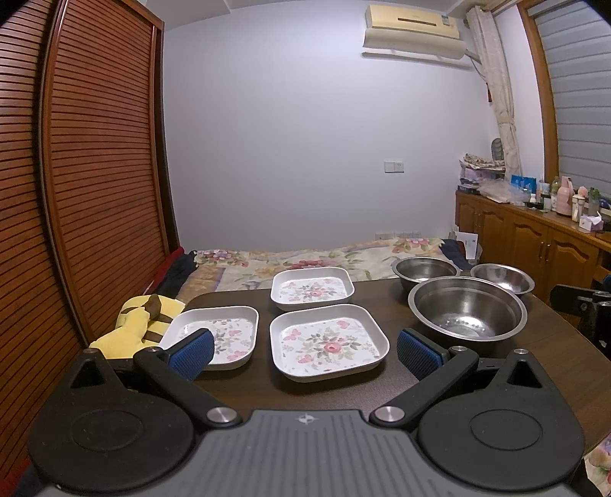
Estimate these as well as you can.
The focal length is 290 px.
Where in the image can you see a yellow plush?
[133, 325]
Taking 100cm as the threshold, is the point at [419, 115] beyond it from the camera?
yep
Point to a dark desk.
[328, 393]
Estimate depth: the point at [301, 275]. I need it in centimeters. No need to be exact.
59cm
